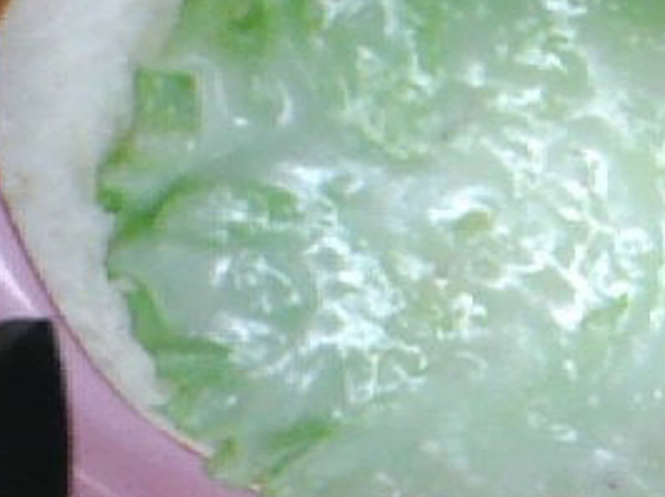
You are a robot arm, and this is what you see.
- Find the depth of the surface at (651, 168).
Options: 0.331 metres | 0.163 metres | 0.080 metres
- 0.163 metres
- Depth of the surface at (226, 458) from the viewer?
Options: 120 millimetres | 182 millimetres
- 182 millimetres
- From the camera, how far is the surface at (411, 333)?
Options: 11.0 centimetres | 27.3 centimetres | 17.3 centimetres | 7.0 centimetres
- 17.3 centimetres
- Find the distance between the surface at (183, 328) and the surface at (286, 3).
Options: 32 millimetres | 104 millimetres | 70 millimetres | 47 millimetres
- 47 millimetres
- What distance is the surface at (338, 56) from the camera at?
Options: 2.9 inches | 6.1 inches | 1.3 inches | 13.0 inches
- 6.1 inches
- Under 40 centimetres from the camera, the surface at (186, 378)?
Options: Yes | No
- Yes
